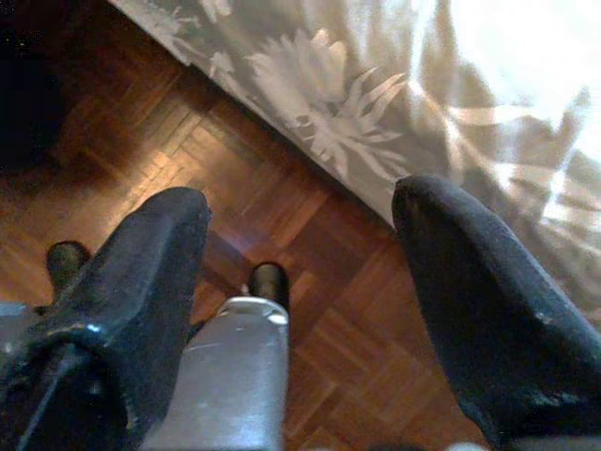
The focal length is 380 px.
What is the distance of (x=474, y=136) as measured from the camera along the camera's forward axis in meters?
0.26

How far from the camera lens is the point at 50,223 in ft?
2.11

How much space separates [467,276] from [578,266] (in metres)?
0.31

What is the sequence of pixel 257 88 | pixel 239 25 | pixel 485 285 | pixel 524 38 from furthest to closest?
1. pixel 257 88
2. pixel 239 25
3. pixel 524 38
4. pixel 485 285

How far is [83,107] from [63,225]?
0.20 metres

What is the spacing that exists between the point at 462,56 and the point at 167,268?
241 mm

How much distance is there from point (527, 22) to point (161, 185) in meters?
0.57

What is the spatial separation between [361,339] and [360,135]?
0.46 m

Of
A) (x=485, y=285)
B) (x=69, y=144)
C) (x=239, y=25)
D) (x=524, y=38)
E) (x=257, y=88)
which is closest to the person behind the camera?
(x=485, y=285)

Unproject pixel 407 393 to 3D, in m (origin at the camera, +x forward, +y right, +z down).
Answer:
(0.689, 0.200, 0.313)

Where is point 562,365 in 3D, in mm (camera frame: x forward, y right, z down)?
(54, 38, 20)

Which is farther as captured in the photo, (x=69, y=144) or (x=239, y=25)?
(x=69, y=144)

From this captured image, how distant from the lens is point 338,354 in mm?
684

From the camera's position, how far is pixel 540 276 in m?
0.06

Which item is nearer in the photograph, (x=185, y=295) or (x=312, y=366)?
(x=185, y=295)

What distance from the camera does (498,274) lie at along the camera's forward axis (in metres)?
0.06

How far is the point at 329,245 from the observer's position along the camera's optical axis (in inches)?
26.67

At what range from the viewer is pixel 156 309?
6.4cm

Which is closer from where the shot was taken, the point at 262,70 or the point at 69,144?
the point at 262,70

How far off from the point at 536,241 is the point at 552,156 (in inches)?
3.33

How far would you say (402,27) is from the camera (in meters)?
0.24

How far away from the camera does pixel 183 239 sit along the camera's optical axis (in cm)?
7.9

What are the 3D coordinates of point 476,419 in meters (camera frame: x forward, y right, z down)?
(0.068, 0.032, 0.036)
